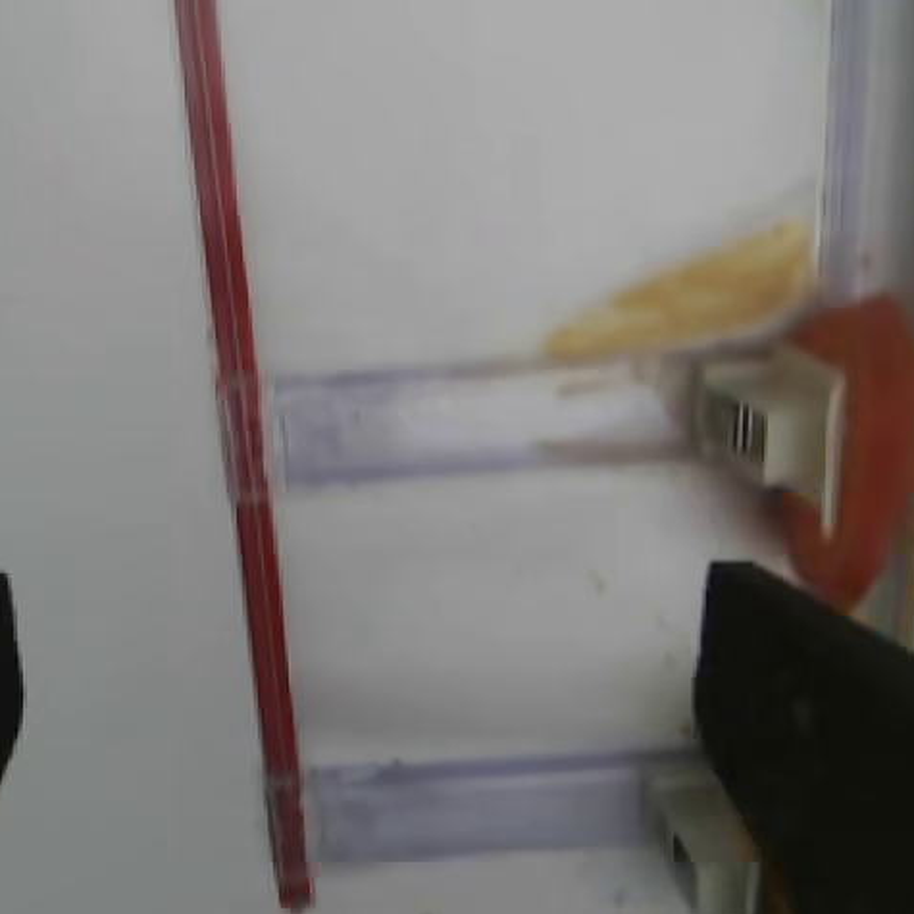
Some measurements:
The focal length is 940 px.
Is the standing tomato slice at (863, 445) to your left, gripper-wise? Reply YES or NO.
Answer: NO
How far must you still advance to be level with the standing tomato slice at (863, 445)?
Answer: 102 millimeters
